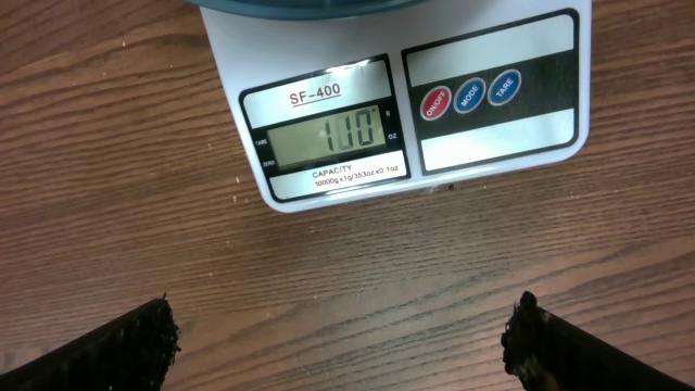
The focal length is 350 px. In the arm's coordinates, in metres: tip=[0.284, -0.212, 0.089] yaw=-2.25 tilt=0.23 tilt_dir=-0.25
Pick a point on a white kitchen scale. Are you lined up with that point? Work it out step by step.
White kitchen scale: pixel (424, 96)
Spot straight below the gripper: (365, 214)
Error right in the picture ≈ 0.025 m
Error up in the picture ≈ 0.061 m
Picture right, in the arm's axes = (cos(yaw), sin(yaw)) = (cos(-2.25), sin(-2.25)) = (-0.628, -0.778)
Picture up, in the arm's axes = (-sin(yaw), cos(yaw)) = (0.778, -0.628)
Move = error right * picture right + error up * picture up = 0.025 * (-0.628, -0.778) + 0.061 * (0.778, -0.628) = (0.032, -0.058) m
New position = tip + move = (0.284, -0.212) + (0.032, -0.058) = (0.316, -0.270) m
Distance to move = sqrt(0.032^2 + (-0.058)^2) = 0.066 m
Lined up (within 0.02 m)? 0.066 >= 0.02, so no
